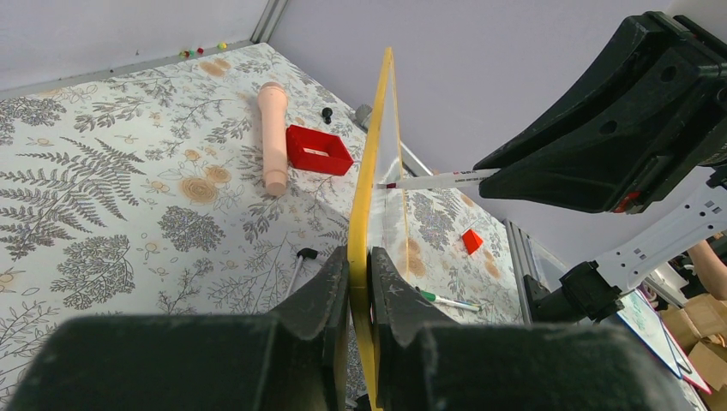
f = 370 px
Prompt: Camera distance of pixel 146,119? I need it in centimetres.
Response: 43.5 cm from the camera.

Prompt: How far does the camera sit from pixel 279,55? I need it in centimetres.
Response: Approximately 80.8 cm.

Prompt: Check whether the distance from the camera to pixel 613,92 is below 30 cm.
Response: yes

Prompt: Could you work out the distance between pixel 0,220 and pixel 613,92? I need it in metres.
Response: Straight line: 0.427 m.

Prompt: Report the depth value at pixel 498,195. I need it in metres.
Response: It's roughly 0.240 m from the lens.

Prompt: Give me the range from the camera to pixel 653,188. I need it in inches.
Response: It's about 8.4 in away.

